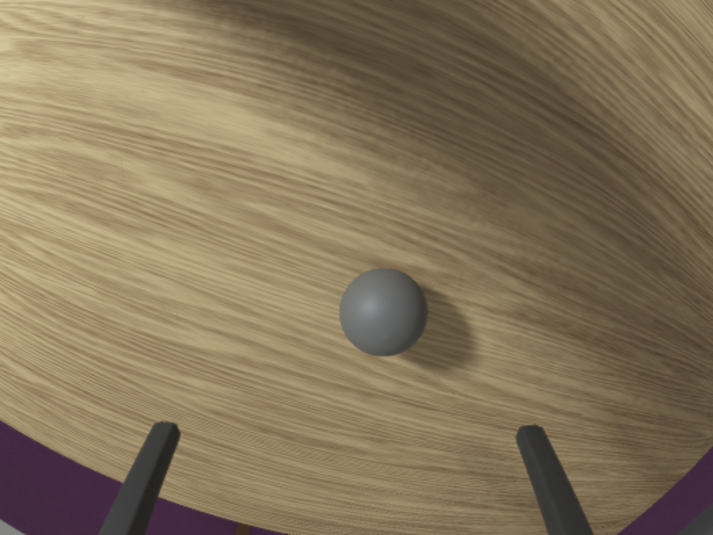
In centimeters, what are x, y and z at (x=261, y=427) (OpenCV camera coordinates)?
(-6.2, 10.4, 23.0)

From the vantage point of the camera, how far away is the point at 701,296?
19.5 centimetres

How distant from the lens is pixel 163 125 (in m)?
0.152

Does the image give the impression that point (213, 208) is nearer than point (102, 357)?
Yes

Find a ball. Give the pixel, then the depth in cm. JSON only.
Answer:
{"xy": [383, 312], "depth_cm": 15.1}

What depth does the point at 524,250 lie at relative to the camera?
18.1 cm

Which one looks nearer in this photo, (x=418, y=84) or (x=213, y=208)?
(x=418, y=84)

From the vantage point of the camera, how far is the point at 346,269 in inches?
7.24

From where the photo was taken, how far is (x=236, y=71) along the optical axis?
14.4 cm

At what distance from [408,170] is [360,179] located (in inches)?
0.84

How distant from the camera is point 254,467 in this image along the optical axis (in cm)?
25.0

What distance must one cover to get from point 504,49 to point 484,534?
0.405m

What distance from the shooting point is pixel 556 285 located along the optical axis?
0.189 metres

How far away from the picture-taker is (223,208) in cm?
17.0

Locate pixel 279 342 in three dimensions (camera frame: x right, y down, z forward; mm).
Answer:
(-42, 40, 201)

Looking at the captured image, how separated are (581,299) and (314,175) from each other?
16.1cm

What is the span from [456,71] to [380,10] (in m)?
0.041
